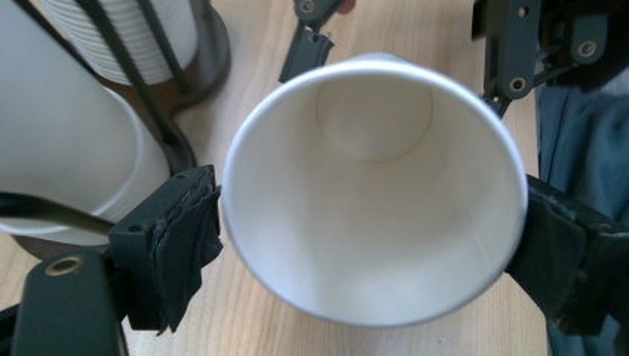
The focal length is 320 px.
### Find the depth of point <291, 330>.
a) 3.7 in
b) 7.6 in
b)

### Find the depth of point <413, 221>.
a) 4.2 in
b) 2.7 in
a)

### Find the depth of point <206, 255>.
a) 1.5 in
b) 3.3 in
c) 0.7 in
b)

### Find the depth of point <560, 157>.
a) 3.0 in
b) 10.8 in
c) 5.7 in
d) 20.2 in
b)

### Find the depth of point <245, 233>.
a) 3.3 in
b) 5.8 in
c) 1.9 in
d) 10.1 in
a)

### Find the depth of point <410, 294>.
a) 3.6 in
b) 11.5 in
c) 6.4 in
a)

